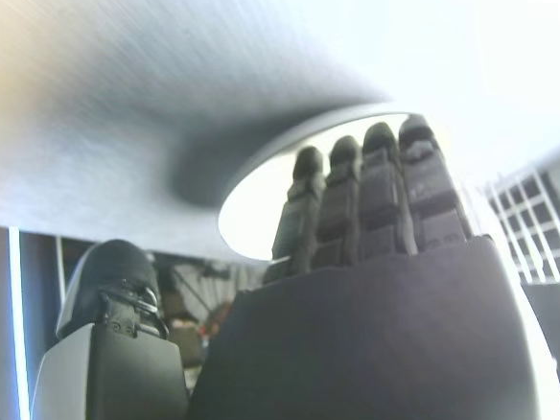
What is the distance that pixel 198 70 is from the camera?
138 mm

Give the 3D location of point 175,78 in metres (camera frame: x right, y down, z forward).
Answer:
(-0.044, -0.056, 0.139)

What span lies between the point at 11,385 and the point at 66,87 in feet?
1.605

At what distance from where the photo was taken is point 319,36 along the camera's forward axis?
135 millimetres

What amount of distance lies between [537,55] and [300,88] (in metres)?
0.160

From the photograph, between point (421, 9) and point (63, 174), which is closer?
point (421, 9)

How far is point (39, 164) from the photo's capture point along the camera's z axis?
0.173 metres

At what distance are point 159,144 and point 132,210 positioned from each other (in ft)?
0.332

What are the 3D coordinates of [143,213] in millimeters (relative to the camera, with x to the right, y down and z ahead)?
(-115, 3, 276)

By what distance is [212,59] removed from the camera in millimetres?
134

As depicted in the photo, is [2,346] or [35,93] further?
[2,346]

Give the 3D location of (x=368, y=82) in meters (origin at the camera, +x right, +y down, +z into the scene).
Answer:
(0.050, -0.072, 0.176)

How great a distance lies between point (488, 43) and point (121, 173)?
0.744 feet

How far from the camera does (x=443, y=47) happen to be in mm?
162

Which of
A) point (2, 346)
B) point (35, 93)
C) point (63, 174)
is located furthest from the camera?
point (2, 346)

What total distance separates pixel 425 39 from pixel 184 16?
11.4cm

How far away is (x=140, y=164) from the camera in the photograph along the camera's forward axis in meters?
0.199

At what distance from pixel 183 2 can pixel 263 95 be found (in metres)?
0.063

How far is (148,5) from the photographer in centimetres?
10.5

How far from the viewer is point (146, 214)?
277 mm

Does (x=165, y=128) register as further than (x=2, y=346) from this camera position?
No

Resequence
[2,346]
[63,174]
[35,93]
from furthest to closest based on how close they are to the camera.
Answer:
[2,346]
[63,174]
[35,93]

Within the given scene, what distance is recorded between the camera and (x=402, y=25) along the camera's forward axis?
14.0cm
